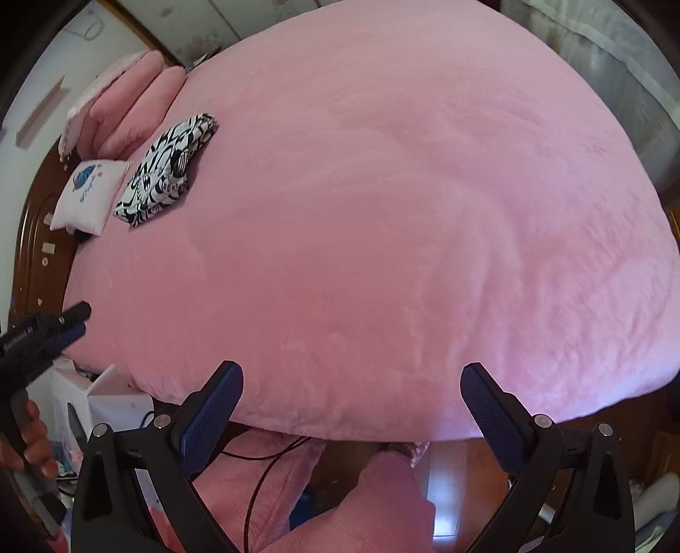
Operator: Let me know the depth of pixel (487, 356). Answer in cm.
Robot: 24.0
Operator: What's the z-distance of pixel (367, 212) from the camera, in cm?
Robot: 32.9
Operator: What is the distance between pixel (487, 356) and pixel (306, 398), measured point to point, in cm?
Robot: 21.6
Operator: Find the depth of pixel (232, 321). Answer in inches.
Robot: 14.0
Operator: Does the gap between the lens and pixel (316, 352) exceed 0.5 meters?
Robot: no
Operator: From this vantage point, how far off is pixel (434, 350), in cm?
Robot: 26.3
